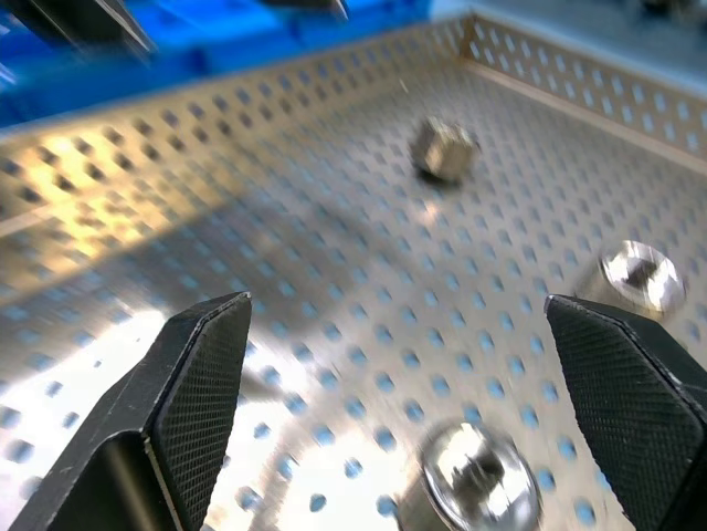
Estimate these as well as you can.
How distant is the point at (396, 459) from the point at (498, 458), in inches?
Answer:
approx. 1.3 inches
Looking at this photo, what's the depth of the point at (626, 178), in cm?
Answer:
approx. 26.8 centimetres
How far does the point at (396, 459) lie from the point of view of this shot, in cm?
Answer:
approx. 14.5 centimetres
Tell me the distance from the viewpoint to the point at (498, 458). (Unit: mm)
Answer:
approx. 136 millimetres
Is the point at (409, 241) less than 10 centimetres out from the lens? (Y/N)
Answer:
N
